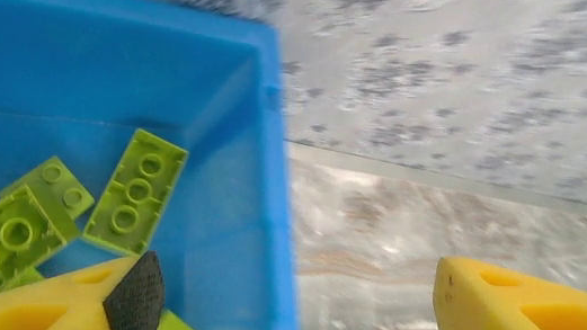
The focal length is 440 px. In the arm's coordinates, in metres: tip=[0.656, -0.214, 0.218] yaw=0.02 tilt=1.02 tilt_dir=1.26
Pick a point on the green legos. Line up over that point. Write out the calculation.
Green legos: pixel (136, 189)
Going straight down, the gripper lands at: (133, 321)
Offset right in the picture ≈ -0.013 m
Offset up in the picture ≈ 0.063 m
Picture right, in the arm's axes = (cos(yaw), sin(yaw)) = (cos(0.02), sin(0.02)) = (1.000, 0.020)
Picture up, in the arm's axes = (-sin(yaw), cos(yaw)) = (-0.020, 1.000)
Move = offset right * picture right + offset up * picture up = -0.013 * (1.000, 0.020) + 0.063 * (-0.020, 1.000) = (-0.014, 0.063) m
Goal = tip + move = (0.656, -0.214) + (-0.014, 0.063) = (0.642, -0.151) m
Distance to move = sqrt((-0.014)^2 + 0.063^2) = 0.065 m
Lined up to begin with (within 0.02 m)? 0.065 >= 0.02, so no
